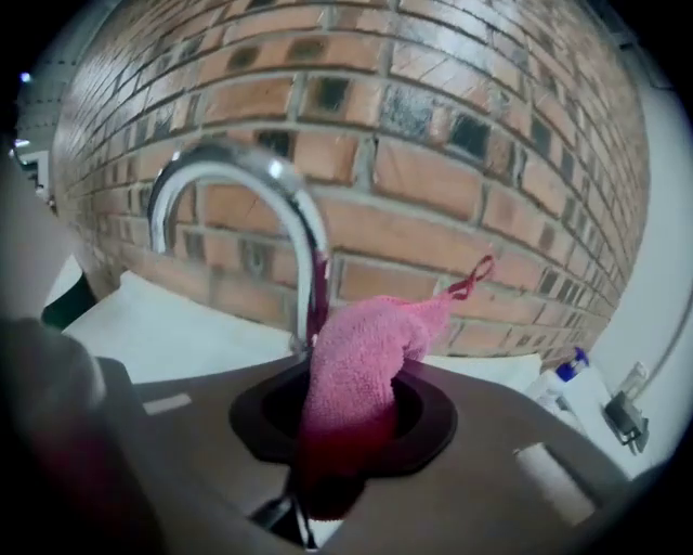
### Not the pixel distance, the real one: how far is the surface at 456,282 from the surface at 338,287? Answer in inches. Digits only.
5.5

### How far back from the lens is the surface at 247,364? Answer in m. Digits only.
0.186

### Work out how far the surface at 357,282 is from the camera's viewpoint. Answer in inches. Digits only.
7.1

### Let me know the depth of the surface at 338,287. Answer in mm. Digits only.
185

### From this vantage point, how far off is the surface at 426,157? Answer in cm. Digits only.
12.3

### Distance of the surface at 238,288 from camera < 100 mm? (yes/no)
No.

